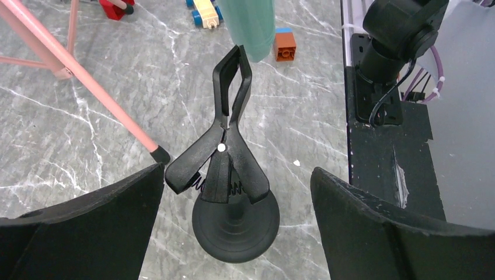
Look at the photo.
Q: Which side would I find the pink tripod leg seen at x=98, y=93 on relative to my fingers, left or right?
A: left
Q: how far ahead of the gripper tips is the small black stand seen at x=236, y=213 along its axis
I need it in centimetres.
A: about 5 cm
Q: Let me know the depth of the black clip. I need it in centimetres.
A: about 12 cm
